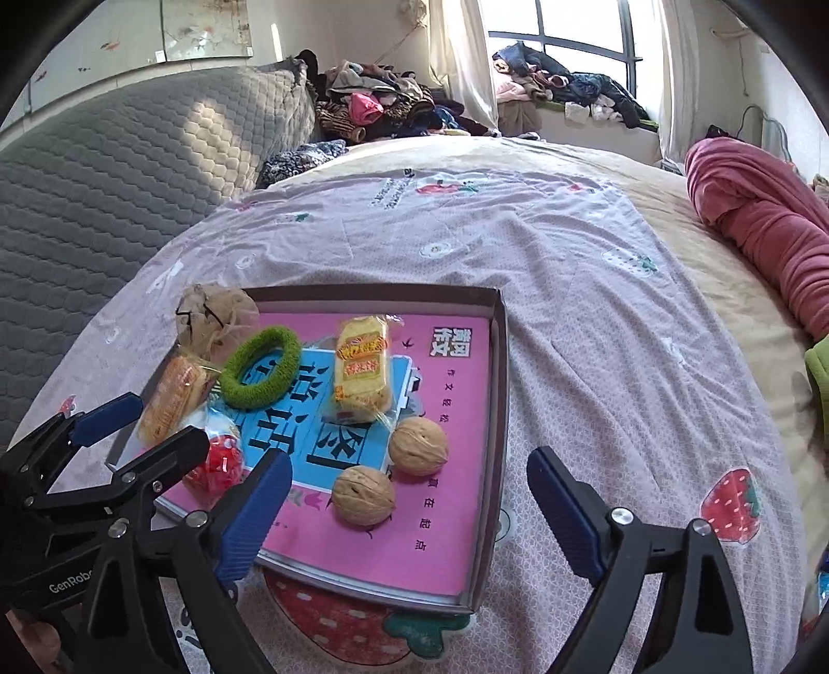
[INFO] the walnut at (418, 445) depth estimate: 16.5 cm.
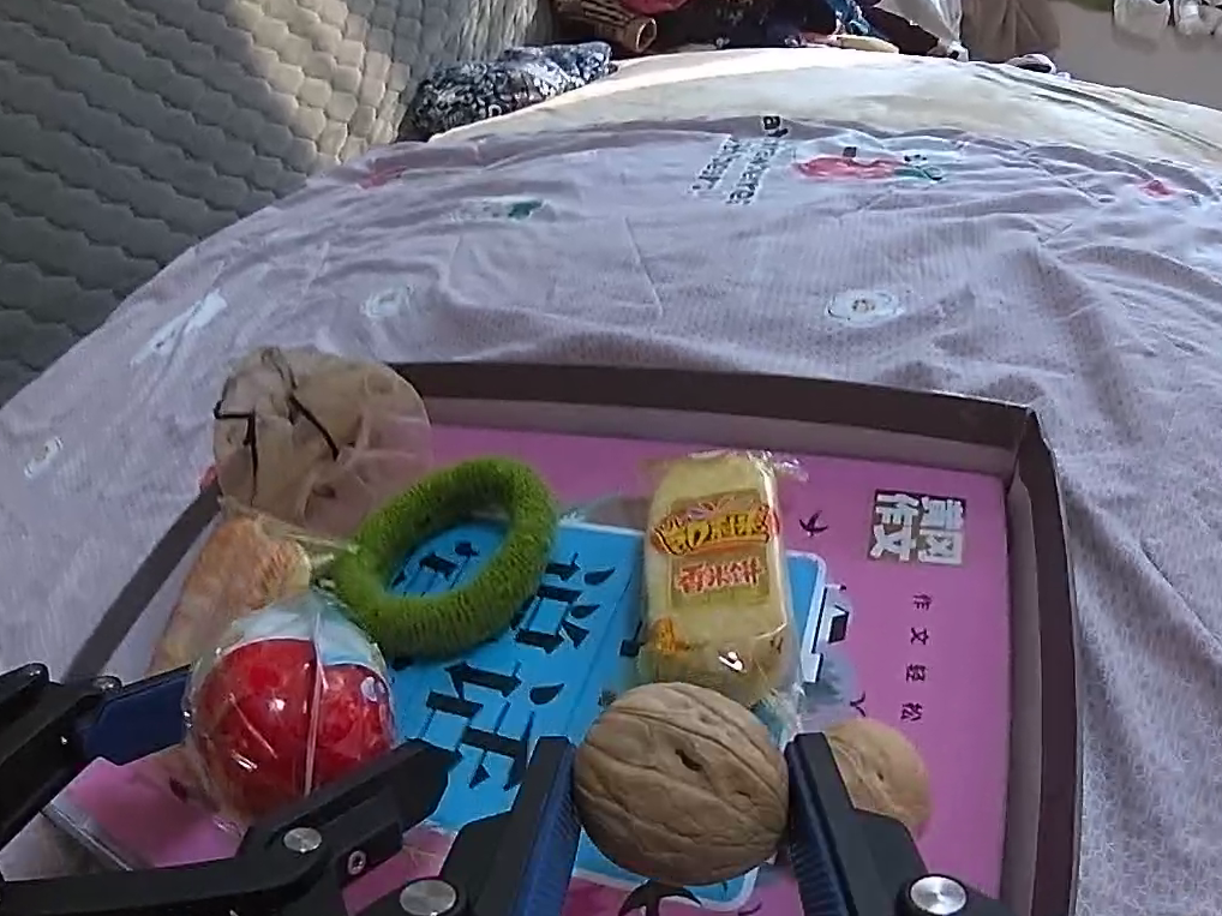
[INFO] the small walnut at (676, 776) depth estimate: 10.4 cm.
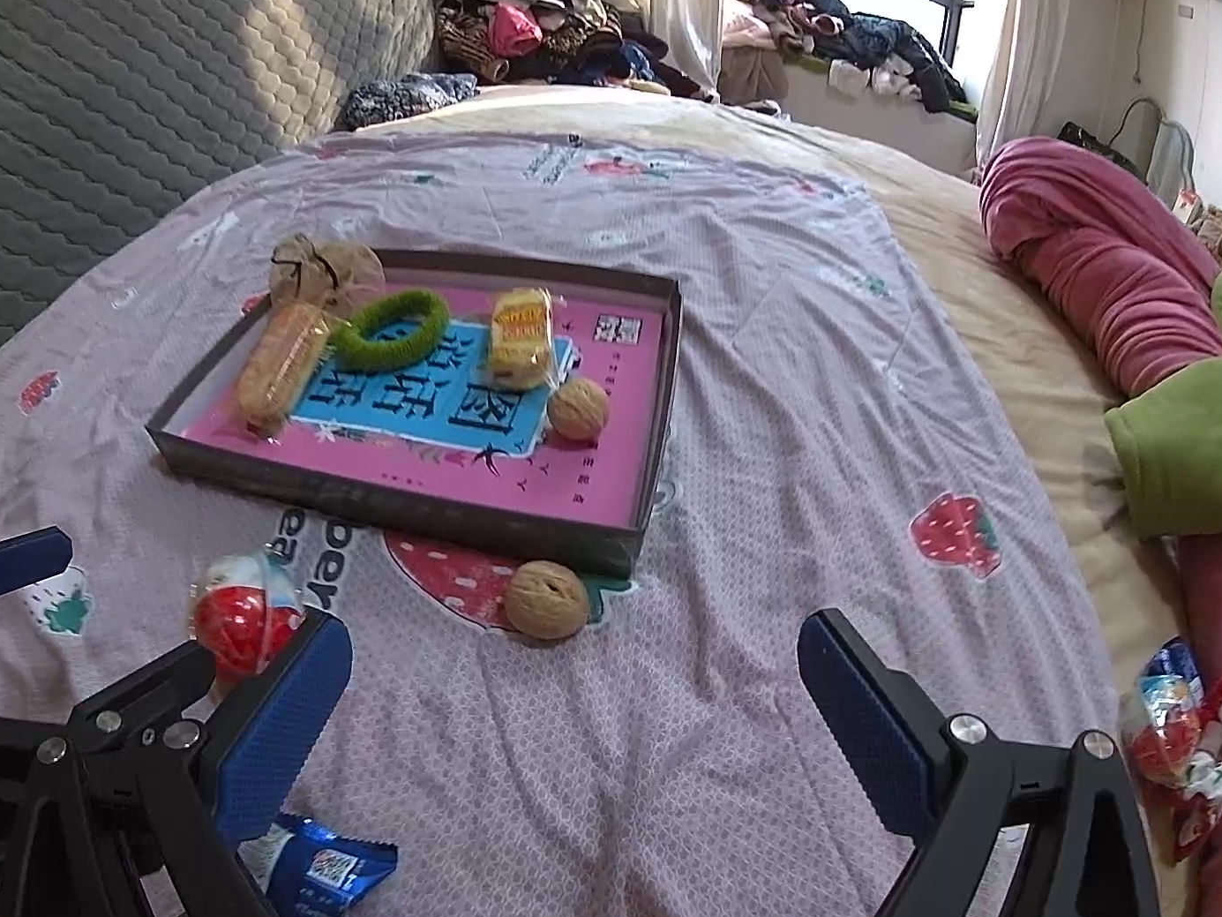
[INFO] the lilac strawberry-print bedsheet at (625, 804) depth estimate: 16.2 cm.
